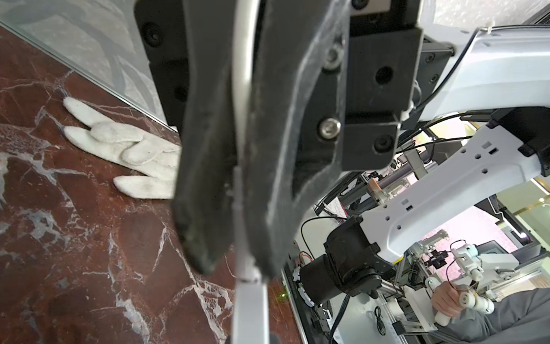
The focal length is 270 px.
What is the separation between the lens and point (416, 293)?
102.1 centimetres

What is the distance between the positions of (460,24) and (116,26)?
65.2cm

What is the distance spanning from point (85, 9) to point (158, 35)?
1.273 ft

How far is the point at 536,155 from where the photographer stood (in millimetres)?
311

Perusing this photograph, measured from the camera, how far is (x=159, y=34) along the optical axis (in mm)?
99

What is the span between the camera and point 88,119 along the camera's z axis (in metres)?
0.29

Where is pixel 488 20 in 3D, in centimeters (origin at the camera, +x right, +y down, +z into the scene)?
(44.1, -29.2, 63.3)

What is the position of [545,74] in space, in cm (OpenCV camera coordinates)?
(22.5, -7.5, 25.4)

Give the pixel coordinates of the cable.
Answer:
[240, 78]

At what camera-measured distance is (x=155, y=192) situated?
0.31 m

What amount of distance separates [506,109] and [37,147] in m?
0.49

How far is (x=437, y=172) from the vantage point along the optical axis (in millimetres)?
369

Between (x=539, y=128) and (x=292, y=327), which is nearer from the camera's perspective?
(x=539, y=128)

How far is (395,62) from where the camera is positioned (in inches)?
4.08

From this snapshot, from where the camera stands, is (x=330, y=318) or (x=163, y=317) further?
(x=330, y=318)

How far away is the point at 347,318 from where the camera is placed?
0.55 metres

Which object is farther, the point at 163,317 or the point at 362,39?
the point at 163,317

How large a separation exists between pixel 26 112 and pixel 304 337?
16.63 inches
